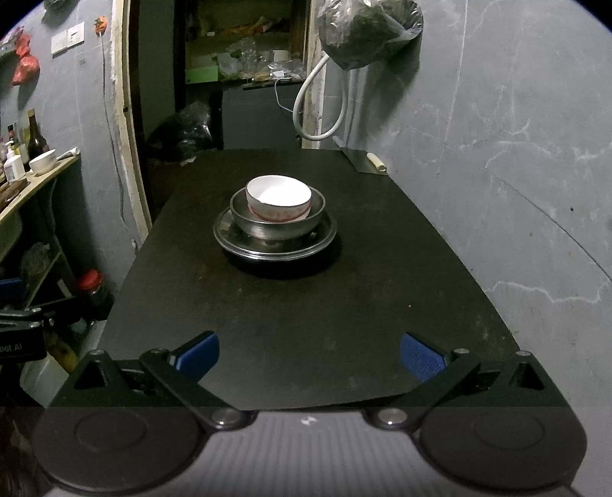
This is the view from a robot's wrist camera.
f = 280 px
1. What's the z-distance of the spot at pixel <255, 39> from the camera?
Around 1.590 metres
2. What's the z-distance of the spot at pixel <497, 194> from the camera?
Around 0.309 metres
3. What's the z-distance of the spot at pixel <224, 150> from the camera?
Around 0.720 metres
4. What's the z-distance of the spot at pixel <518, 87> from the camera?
Around 0.224 metres
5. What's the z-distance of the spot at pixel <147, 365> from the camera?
Around 0.073 metres
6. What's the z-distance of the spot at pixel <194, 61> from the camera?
Around 1.597 metres
